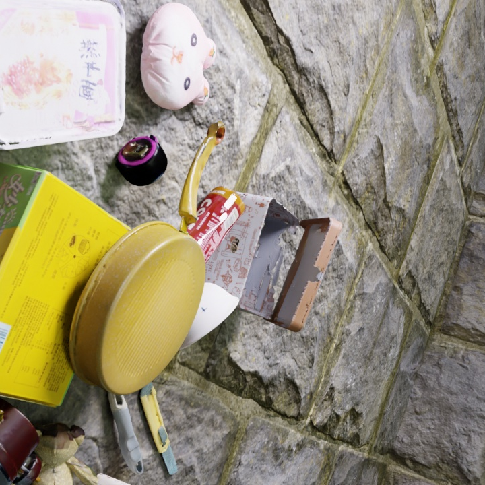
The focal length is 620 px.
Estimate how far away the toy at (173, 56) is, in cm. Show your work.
Opposite edges: (177, 2), (177, 110)
Real size parallel to the image plane ≈ 13.2 cm
Size in pixels = 110 - 2 = 108 px
Distance from the camera = focal length · real size / size in pixels = 620 · 13.2 / 108 = 75.8 cm
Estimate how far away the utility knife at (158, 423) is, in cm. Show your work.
Opposite edges: (145, 386), (171, 475)
Real size parallel to the image plane ≈ 14.0 cm
Size in pixels = √((171 - 145)² + (475 - 386)²) = 93 px
Distance from the camera = focal length · real size / size in pixels = 620 · 14.0 / 93 = 93.3 cm
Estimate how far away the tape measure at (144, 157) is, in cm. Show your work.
Opposite edges: (122, 175), (161, 146)
Real size parallel to the image plane ≈ 5.8 cm
Size in pixels = √((161 - 122)² + (175 - 146)²) = 49 px
Distance from the camera = focal length · real size / size in pixels = 620 · 5.8 / 49 = 73.4 cm
